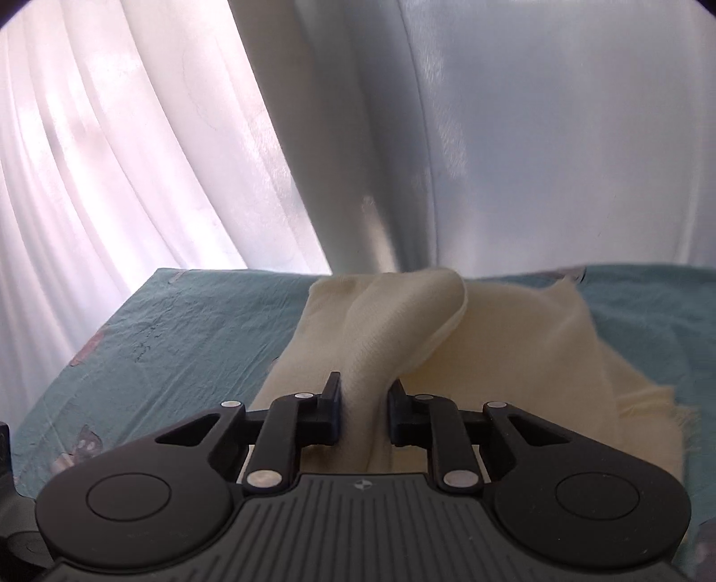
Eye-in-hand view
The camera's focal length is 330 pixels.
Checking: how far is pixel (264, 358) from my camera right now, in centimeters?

32.9 cm.

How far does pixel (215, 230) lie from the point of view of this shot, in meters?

0.532 m.

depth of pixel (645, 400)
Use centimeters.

14.7 cm.

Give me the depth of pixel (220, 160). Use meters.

0.416 m.

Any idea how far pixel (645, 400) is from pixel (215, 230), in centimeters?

61.1 cm.

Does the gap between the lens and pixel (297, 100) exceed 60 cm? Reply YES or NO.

NO.

